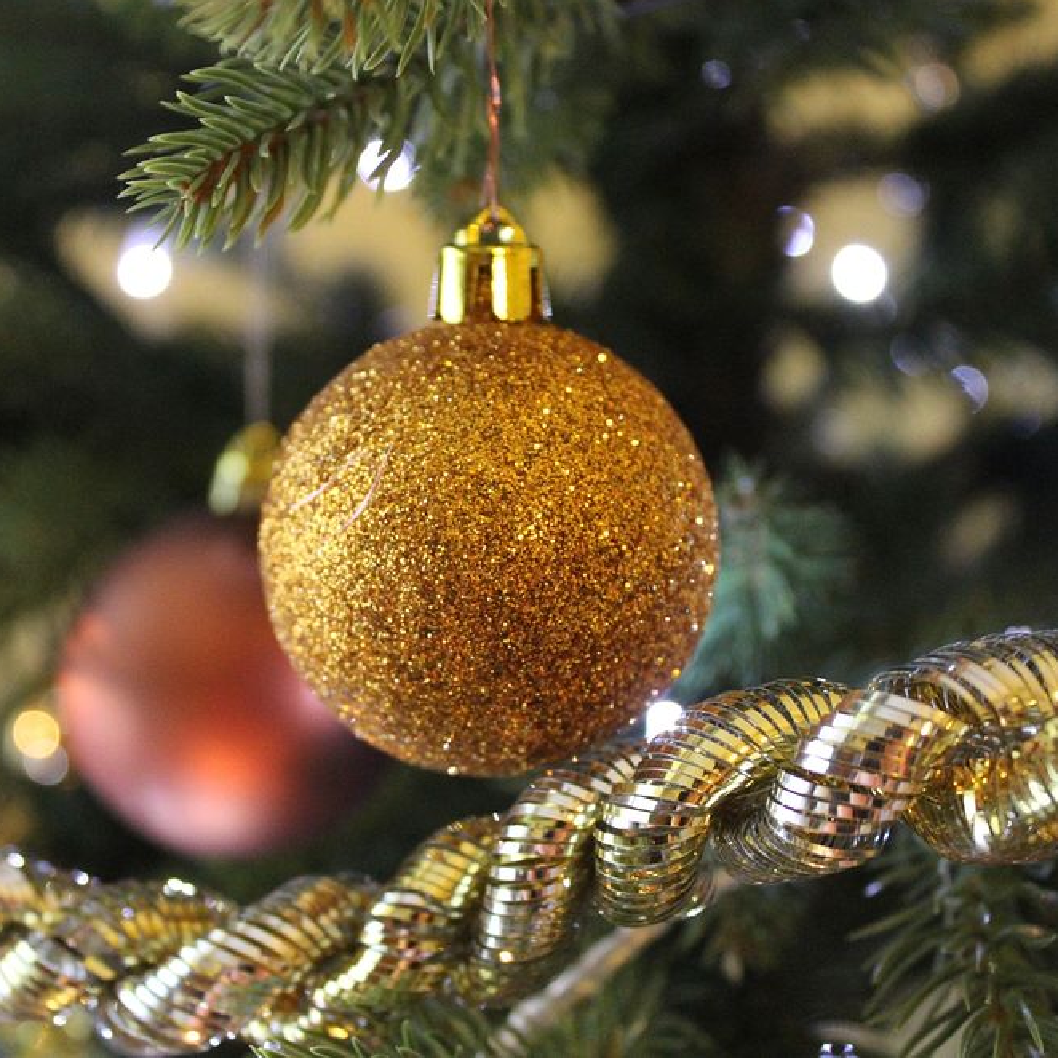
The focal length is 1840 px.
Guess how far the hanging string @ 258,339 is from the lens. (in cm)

36.7cm

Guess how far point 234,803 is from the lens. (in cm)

32.8cm

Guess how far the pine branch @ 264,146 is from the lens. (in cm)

23.5cm

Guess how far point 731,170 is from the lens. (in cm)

41.2cm

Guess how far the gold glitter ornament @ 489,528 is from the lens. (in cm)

22.5cm

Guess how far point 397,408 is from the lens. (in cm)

23.1cm

